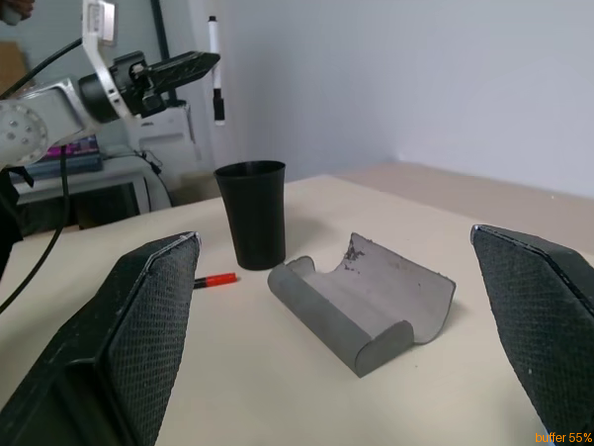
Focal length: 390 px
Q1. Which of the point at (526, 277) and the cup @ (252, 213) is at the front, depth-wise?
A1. the point at (526, 277)

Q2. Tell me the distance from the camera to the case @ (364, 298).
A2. roughly 14.9 inches

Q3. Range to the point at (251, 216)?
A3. roughly 16.7 inches

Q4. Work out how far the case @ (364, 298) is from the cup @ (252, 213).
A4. roughly 5.8 inches

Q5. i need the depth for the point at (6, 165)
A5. roughly 14.2 inches

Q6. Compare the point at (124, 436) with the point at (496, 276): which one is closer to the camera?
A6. the point at (124, 436)

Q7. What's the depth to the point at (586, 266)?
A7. roughly 2.7 inches

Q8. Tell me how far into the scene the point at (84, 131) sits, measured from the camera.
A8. roughly 15.8 inches

